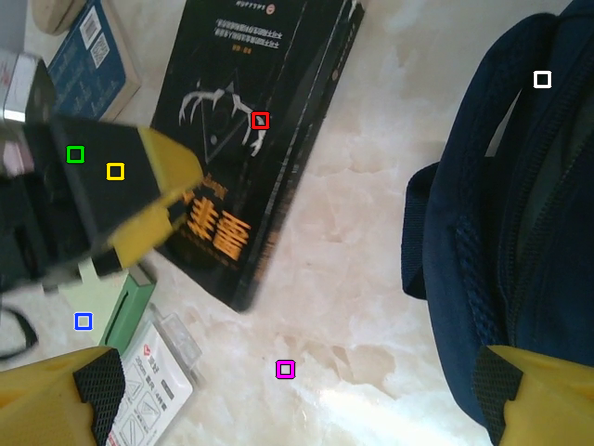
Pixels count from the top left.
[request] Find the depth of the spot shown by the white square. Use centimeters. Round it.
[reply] 13 centimeters
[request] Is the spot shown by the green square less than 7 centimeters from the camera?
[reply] no
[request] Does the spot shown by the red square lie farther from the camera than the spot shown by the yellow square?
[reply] yes
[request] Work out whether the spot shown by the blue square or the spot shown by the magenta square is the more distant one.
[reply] the spot shown by the blue square
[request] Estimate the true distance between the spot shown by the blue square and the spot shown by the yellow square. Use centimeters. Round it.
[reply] 26 centimeters
